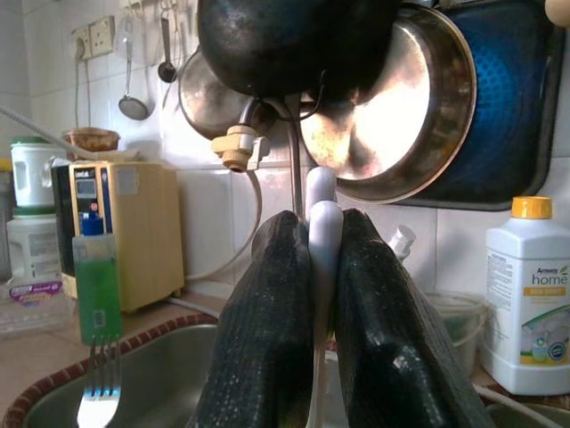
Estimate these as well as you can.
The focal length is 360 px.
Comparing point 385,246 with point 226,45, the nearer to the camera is point 385,246.
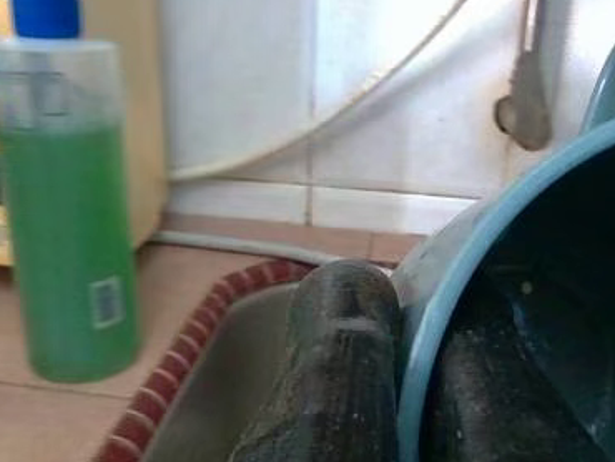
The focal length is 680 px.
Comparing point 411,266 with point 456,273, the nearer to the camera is point 456,273.
